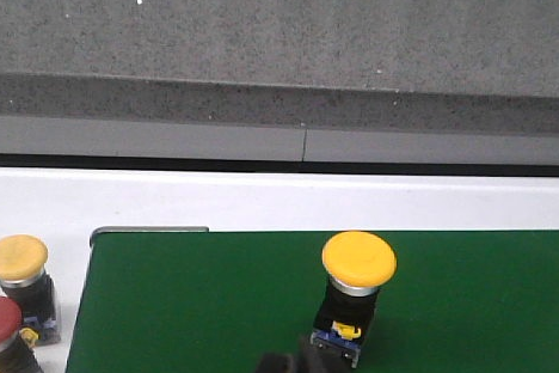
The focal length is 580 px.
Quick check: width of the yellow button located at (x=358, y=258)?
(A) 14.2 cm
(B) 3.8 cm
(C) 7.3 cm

(B) 3.8 cm

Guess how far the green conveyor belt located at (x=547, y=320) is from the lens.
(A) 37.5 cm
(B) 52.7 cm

(A) 37.5 cm

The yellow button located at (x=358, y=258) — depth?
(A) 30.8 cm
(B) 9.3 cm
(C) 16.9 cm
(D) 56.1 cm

(A) 30.8 cm

